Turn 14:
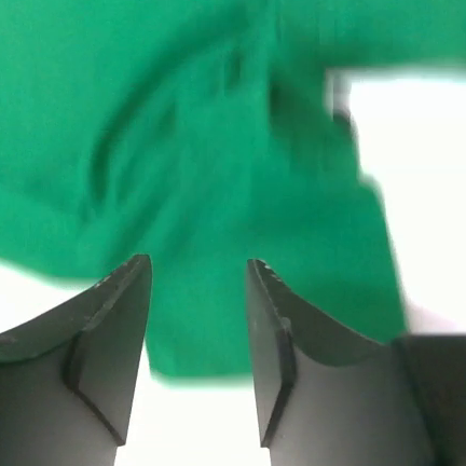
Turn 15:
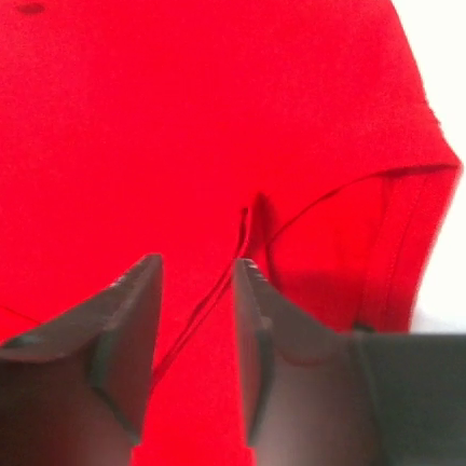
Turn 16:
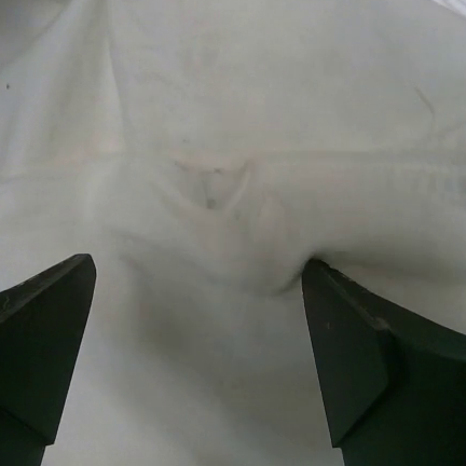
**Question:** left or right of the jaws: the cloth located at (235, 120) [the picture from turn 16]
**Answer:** right

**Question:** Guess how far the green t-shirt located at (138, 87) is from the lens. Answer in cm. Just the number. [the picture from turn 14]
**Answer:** 28.0

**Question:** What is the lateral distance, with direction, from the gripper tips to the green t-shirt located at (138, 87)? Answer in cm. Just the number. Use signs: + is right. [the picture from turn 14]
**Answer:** -4.5

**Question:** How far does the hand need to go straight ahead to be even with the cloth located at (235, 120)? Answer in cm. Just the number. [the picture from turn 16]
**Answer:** 6.2

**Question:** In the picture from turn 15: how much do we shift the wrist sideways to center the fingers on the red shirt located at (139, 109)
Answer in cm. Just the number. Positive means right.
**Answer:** -3.8

